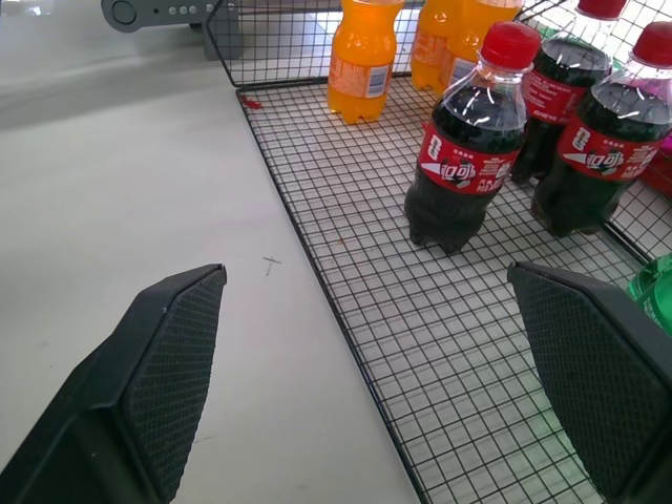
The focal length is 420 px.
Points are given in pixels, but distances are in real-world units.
Straight-line distance, pixel column 497, row 243 to pixel column 443, row 290: 2.9 in.
Pixel column 331, row 290 appears at a camera distance of 11.3 in.
The z-distance from the camera to pixel column 549, row 200 is 13.0 in.
From the viewpoint of this photo, pixel column 245, row 129 is 15.9 in away.
